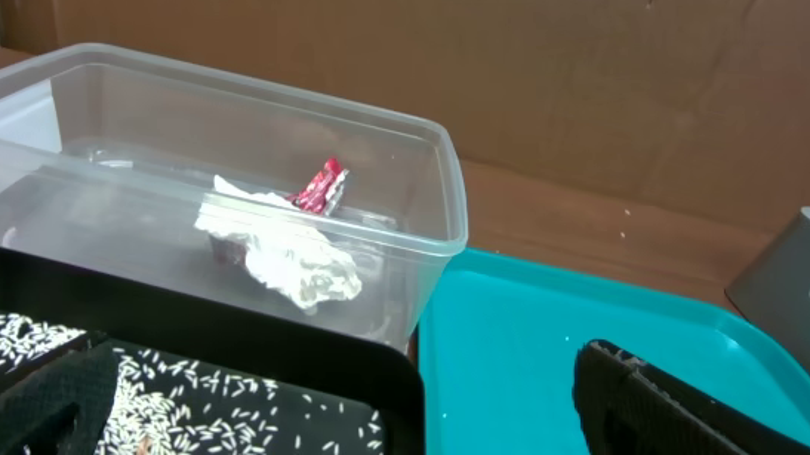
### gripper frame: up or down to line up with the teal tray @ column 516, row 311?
down

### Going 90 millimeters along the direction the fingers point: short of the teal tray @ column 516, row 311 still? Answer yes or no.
yes

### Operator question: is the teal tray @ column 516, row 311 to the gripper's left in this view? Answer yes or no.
no

